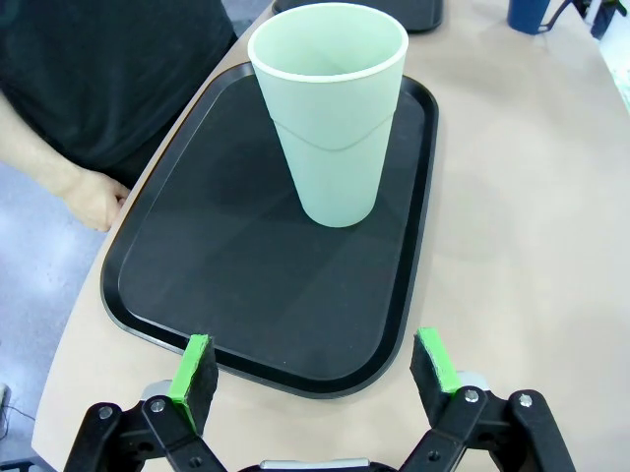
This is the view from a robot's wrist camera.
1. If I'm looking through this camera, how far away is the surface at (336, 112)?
Seen from the camera, the surface at (336, 112) lies at a depth of 17.3 cm.
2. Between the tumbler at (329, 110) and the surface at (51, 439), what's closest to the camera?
When the tumbler at (329, 110) and the surface at (51, 439) are compared by distance to the camera, the closer is the tumbler at (329, 110).
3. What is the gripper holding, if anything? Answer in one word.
Nothing
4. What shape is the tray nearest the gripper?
It is a rectangle with rounded corners.
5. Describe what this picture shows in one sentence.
A pale green cup stands on a black tray on a beige table, with an open gripper in front and a person in dark clothing beside the table.
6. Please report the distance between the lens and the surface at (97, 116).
Seen from the camera, the surface at (97, 116) lies at a depth of 40.1 cm.
